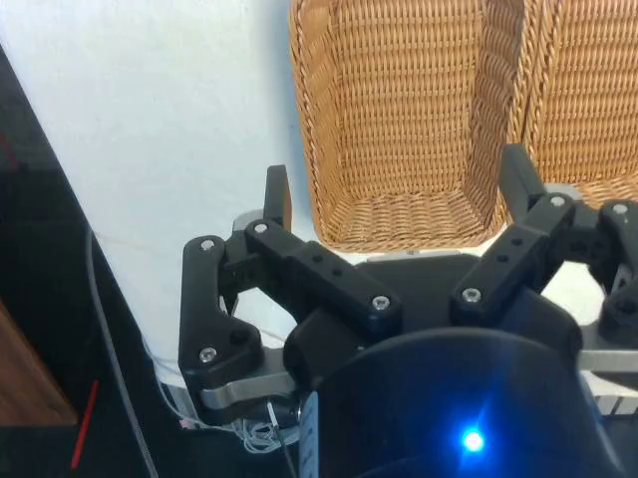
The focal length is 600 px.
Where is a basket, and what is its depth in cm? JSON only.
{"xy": [413, 87], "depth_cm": 57.6}
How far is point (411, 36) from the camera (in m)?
0.540
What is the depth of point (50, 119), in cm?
61.4
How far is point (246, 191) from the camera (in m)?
0.681
